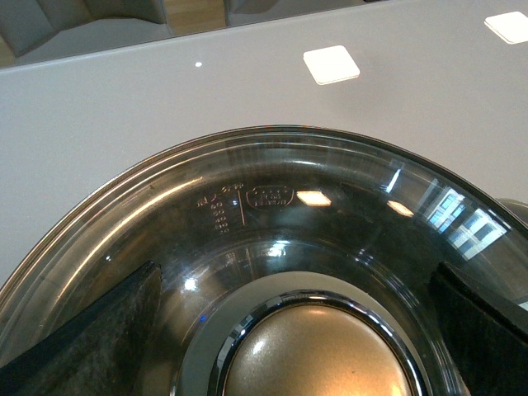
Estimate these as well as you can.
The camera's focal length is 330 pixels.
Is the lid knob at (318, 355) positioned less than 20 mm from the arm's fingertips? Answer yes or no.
No
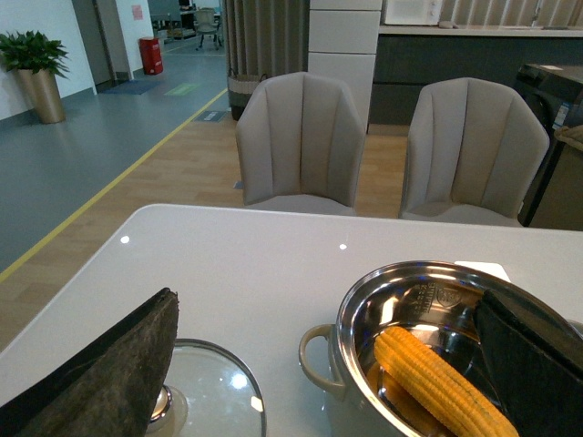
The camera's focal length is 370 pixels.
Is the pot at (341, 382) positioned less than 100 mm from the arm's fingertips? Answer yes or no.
No
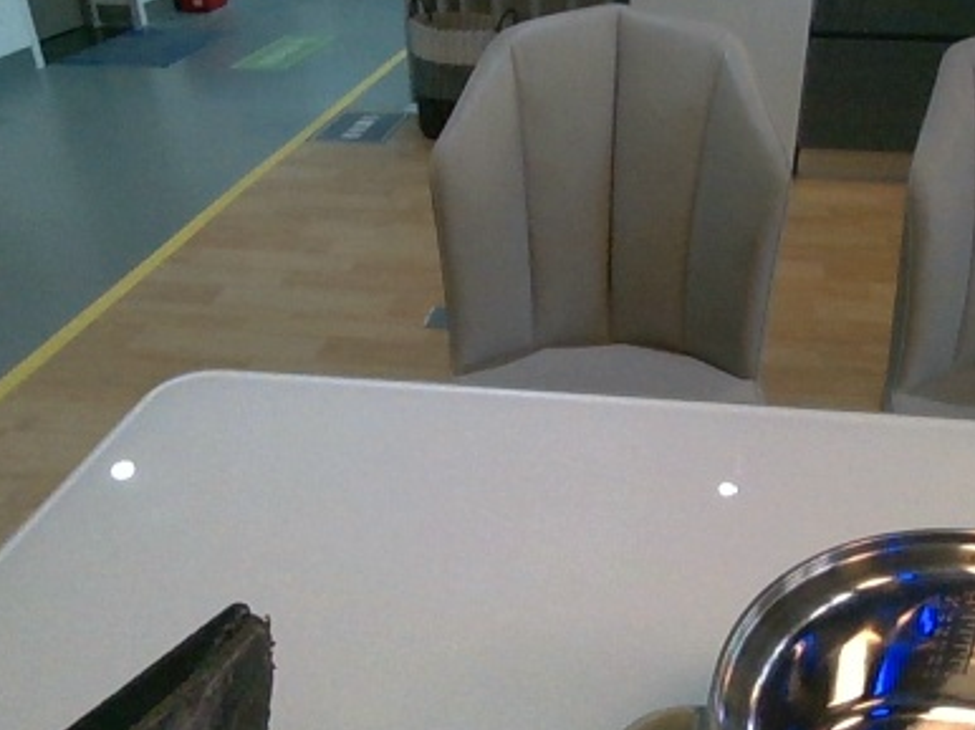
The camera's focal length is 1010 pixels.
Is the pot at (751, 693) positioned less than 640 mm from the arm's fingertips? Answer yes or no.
Yes
